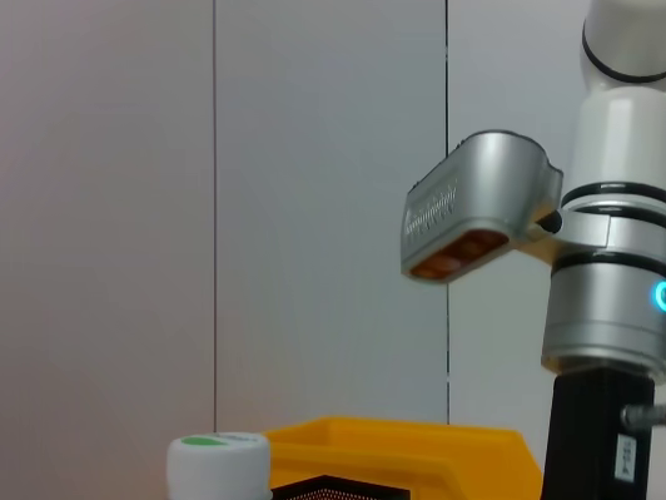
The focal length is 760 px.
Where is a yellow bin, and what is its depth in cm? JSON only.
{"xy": [473, 478], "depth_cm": 63.4}
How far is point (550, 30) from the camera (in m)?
0.927
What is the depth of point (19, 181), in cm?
50.1
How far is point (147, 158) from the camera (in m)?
0.587
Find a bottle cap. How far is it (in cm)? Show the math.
Position in the image: (215, 470)
Edge pixels: (166, 471), (269, 468)
Apparent size = sqrt((269 - 166)**2 + (471 - 468)**2) = 103 px
Physical size ~ 3.2 cm
Depth = focal length * physical size / apparent size = 760 * 3.2 / 103 = 23.6 cm
